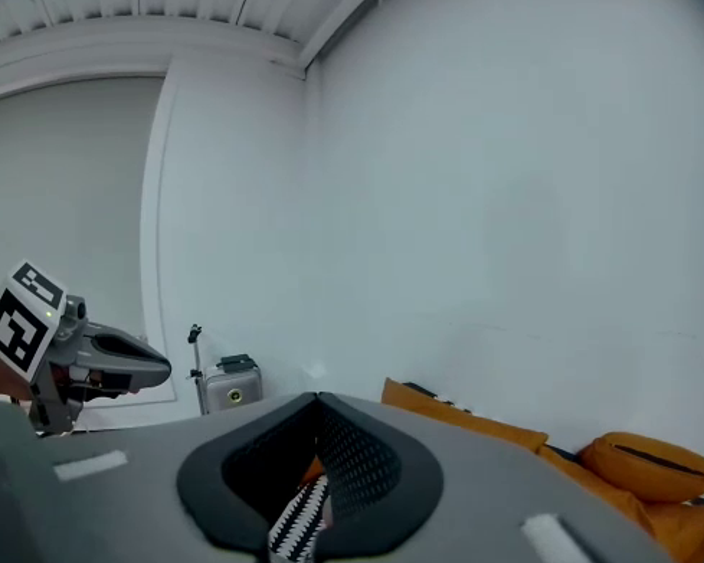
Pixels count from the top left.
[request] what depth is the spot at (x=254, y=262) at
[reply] roughly 131.3 cm
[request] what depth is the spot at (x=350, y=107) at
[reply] roughly 114.0 cm
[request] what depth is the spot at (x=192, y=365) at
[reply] roughly 109.9 cm
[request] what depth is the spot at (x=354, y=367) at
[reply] roughly 115.3 cm
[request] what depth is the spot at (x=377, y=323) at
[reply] roughly 103.6 cm
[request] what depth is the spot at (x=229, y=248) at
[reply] roughly 122.4 cm
